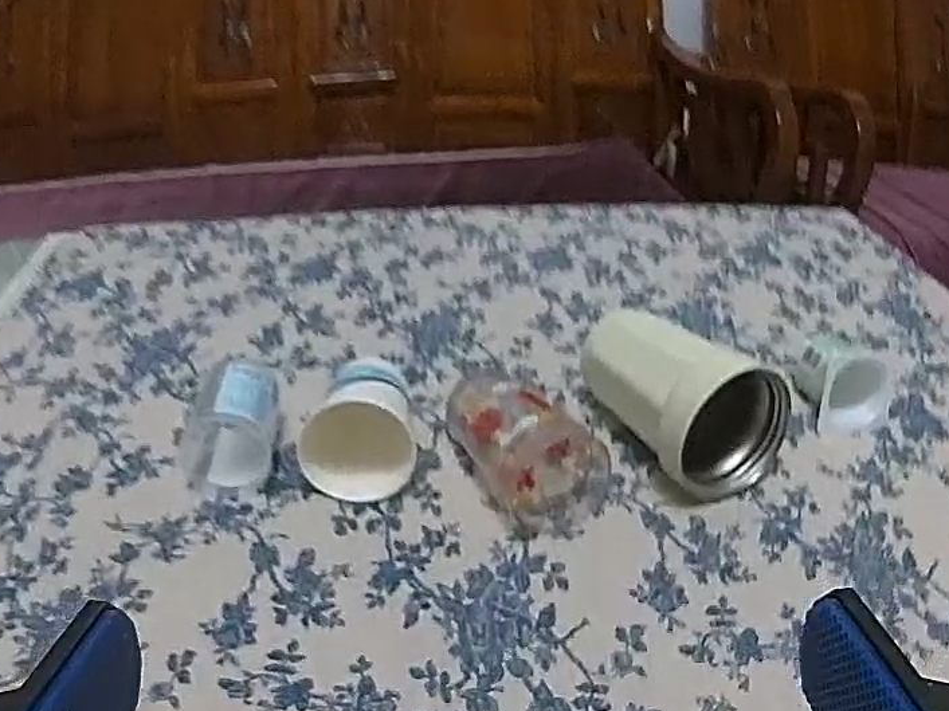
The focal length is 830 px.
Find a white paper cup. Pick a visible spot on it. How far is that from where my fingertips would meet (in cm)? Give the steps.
Where the fingertips would meet: pixel (470, 585), depth ≈ 13.1 cm
White paper cup: pixel (357, 436), depth ≈ 48.3 cm
Ahead = object depth − fingertip depth = 48.3 − 13.1 = 35.2 cm
Right of the fingertips ≈ -6.7 cm
Down from the fingertips ≈ 0.4 cm
Total distance = √(ahead² + right² + down²) = √(35.2² + (-6.7)² + 0.4²) = 35.8 cm
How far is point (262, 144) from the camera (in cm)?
147.2
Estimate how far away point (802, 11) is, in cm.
148.9
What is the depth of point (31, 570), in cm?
42.8
